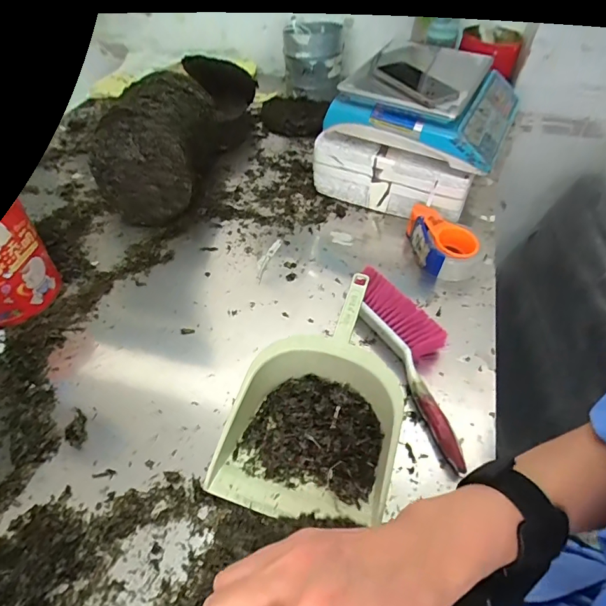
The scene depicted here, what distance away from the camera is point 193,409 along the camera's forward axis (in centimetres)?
63.3

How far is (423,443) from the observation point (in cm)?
60.9

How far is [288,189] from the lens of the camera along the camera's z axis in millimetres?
1017

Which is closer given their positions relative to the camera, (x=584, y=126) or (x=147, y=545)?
(x=147, y=545)

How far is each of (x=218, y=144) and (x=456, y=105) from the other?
55.6cm

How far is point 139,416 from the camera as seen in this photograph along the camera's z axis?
633 millimetres

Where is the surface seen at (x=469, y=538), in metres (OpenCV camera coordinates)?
(0.091, 0.128, 0.236)

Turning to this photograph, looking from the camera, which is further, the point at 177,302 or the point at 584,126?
the point at 584,126

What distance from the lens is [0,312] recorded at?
0.706m

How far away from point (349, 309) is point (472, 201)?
0.575 metres

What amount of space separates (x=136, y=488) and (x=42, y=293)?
1.279 feet

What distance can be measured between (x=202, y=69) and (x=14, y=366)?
84.0 centimetres

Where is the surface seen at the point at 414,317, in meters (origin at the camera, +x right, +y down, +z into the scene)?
(0.180, 0.024, 0.701)

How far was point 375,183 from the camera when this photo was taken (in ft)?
3.017

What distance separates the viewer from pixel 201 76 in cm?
113.1

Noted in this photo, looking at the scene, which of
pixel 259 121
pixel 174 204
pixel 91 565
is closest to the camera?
pixel 91 565

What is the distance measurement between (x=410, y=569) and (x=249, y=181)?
0.947m

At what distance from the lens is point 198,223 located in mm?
935

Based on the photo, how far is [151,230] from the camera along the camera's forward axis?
35.87 inches

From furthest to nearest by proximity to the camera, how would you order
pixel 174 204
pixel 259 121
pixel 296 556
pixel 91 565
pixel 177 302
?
1. pixel 259 121
2. pixel 174 204
3. pixel 177 302
4. pixel 91 565
5. pixel 296 556

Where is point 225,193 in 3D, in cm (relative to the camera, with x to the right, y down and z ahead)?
(-17.9, -25.3, 100.4)

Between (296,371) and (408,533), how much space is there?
40.4cm

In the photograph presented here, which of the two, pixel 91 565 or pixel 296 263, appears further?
pixel 296 263
